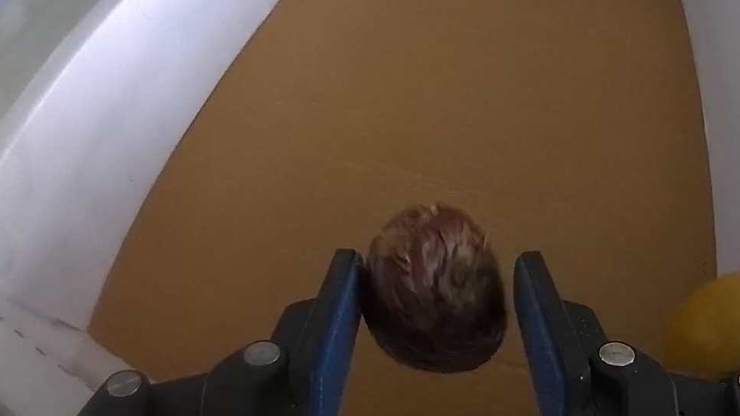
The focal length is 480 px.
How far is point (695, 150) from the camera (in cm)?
25.2
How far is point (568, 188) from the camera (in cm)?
23.1
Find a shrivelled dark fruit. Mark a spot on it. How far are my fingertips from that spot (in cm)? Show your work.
Where the fingertips would meet: pixel (435, 264), depth: about 13.1 cm
Shrivelled dark fruit: pixel (431, 297), depth: about 9.8 cm
Forward = object depth - fingertip depth = 9.8 - 13.1 = -3.3 cm
Right of the fingertips: about -0.1 cm
Down from the fingertips: about -0.1 cm
Total distance = sqrt(forward^2 + right^2 + down^2) = sqrt((-3.3)^2 + (-0.1)^2 + (-0.1)^2) = 3.3 cm
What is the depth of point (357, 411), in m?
0.161
